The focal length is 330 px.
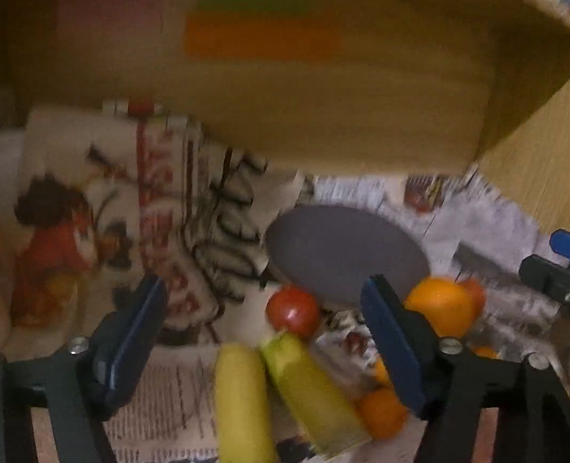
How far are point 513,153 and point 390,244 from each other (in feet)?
0.97

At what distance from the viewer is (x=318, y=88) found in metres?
0.42

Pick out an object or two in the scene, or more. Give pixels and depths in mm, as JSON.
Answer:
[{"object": "printed cloth bag", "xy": [137, 223], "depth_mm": 325}, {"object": "orange", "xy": [439, 309], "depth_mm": 249}, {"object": "dark grey plate", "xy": [346, 258], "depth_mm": 379}, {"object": "wooden shelf", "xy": [265, 73], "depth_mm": 394}, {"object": "red tomato", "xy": [292, 312], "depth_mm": 266}]

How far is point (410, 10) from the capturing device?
0.37 metres

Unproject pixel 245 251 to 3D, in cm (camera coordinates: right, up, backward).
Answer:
(-4.4, -2.3, -37.4)

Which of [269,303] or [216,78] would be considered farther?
[216,78]

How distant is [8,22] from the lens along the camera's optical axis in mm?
248

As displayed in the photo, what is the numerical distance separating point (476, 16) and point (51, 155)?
1.976 ft

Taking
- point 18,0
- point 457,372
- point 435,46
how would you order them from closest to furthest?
point 457,372 → point 18,0 → point 435,46

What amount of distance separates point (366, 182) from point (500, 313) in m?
0.29

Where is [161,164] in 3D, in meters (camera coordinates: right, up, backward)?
(-0.125, 0.066, -0.310)

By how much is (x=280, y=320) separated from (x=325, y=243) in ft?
0.49

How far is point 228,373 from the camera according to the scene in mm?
213

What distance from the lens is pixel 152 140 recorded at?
29.2 cm

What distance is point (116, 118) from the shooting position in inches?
10.92

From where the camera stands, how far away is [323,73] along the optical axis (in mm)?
410

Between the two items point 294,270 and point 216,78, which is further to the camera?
point 216,78

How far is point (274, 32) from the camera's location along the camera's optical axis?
0.36 metres
